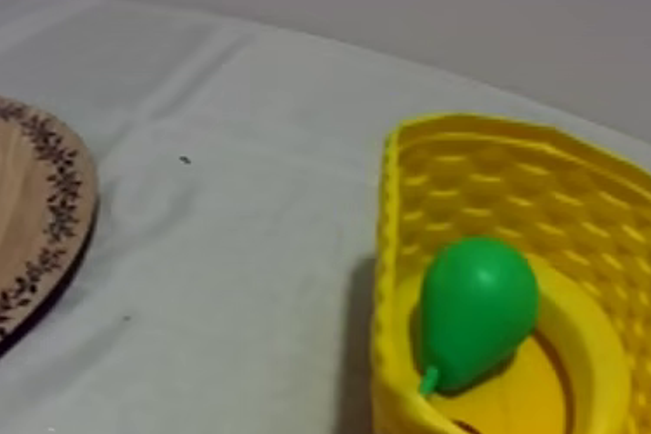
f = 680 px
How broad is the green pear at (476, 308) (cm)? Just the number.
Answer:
6
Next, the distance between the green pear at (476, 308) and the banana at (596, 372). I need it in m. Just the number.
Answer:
0.08
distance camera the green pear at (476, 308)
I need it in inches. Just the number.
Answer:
13
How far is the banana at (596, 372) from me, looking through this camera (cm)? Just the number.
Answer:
34
